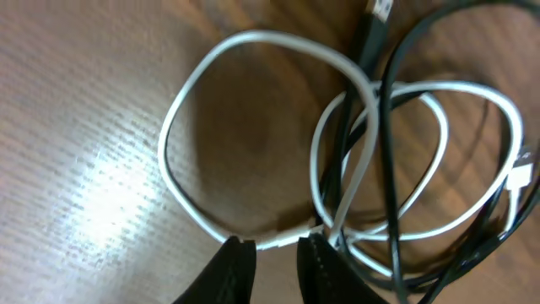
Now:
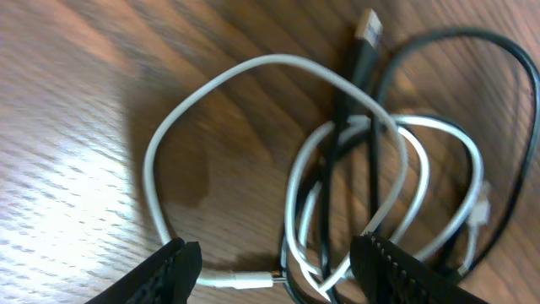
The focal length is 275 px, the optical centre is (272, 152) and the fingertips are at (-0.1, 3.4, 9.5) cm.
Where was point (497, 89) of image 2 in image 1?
out of view
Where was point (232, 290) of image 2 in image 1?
[276, 249]
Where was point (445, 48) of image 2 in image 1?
[472, 15]
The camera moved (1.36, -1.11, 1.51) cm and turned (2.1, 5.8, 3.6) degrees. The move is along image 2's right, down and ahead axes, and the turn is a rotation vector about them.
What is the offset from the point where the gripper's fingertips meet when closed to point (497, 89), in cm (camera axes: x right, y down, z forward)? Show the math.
Same point in image 1: out of view, so can't triangulate
Depth by eye ≈ 15.2 cm
Right of the camera ≈ 12.6 cm
Down from the camera ≈ -3.6 cm
From the fingertips = (right, down, depth) - fingertips = (12.6, -3.6, 15.2) - (-0.1, 3.4, 9.5) = (12.7, -7.0, 5.7) cm
Between the fingers? no
